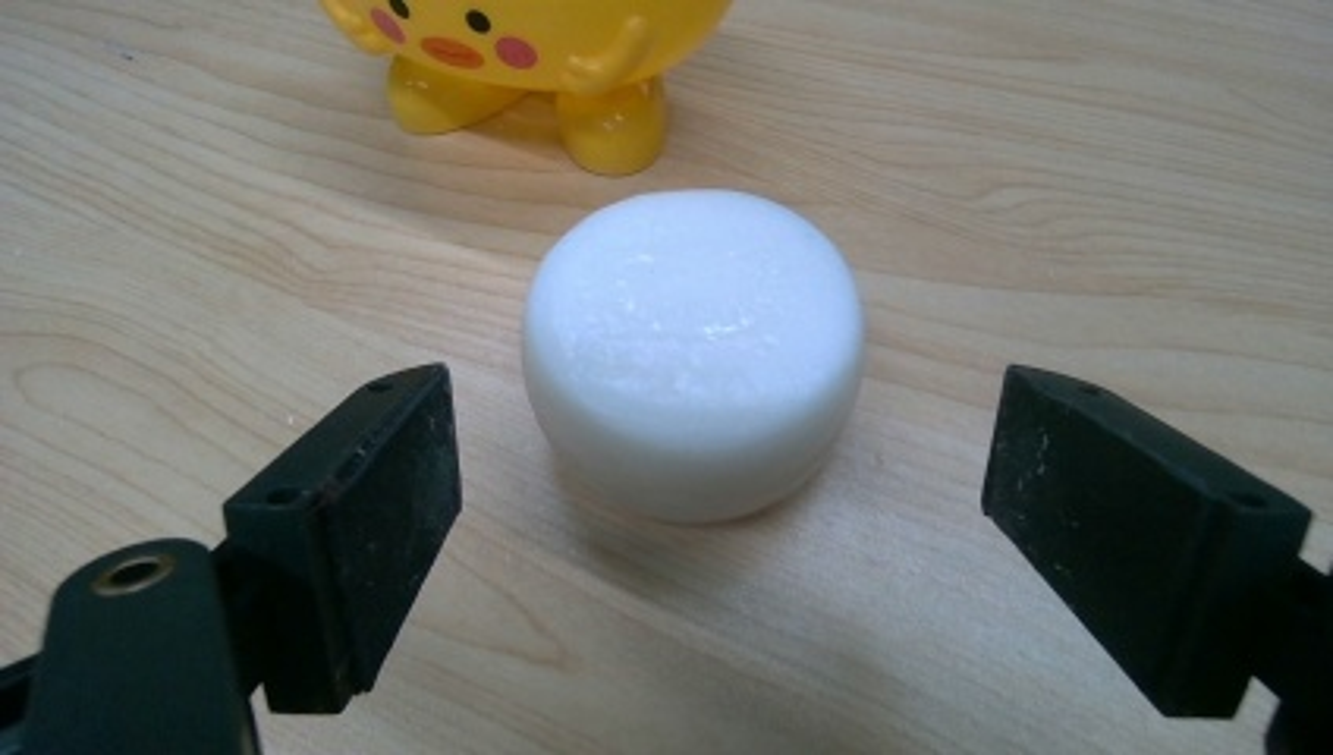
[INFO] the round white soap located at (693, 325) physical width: 0.059 m
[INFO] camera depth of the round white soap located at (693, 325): 0.121 m
